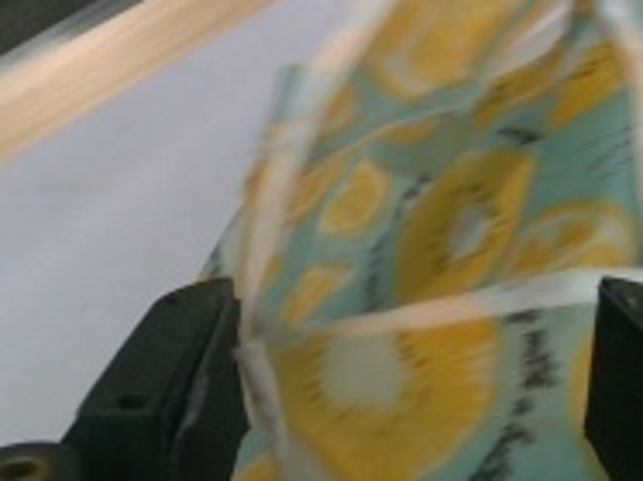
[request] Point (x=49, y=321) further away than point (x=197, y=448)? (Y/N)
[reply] Y.
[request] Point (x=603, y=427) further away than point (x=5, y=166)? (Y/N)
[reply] N.
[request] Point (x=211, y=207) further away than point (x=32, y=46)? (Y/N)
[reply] N.
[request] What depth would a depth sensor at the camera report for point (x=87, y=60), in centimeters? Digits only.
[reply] 49.9
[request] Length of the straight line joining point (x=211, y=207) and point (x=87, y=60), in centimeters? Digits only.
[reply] 15.0
